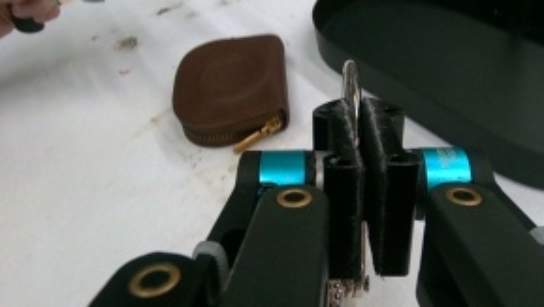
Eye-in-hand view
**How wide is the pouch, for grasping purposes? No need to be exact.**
roughly 84mm

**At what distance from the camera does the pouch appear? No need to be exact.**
roughly 298mm

